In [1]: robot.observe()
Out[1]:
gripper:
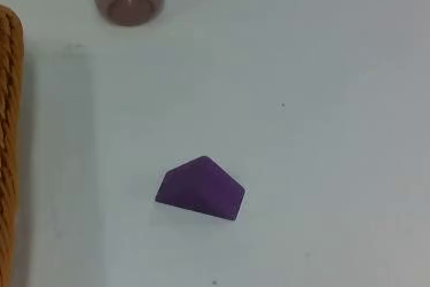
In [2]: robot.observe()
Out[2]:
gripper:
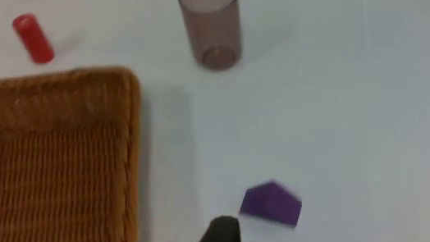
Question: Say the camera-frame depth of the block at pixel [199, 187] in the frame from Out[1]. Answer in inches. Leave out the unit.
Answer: 18.2

